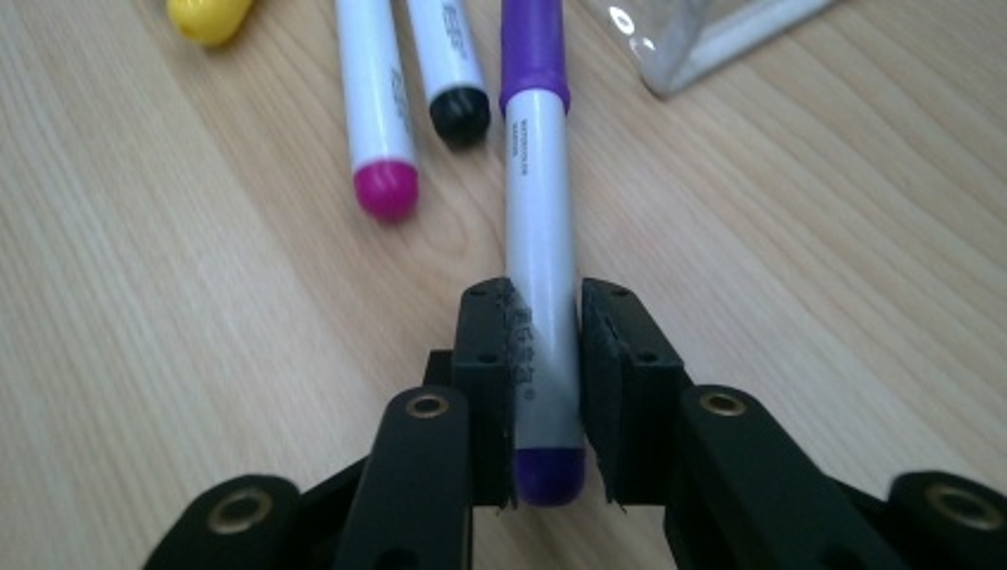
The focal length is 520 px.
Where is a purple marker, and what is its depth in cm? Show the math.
Pixel: (540, 252)
Opposite edges: (506, 253), (572, 251)
Apparent size = √((572 − 506)² + (253 − 251)²) = 66 px
Physical size ≈ 1.2 cm
Distance = focal length × physical size ÷ apparent size = 520 × 1.2 ÷ 66 = 9.5 cm
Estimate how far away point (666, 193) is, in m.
0.130
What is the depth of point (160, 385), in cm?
10.9
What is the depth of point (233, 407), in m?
0.108
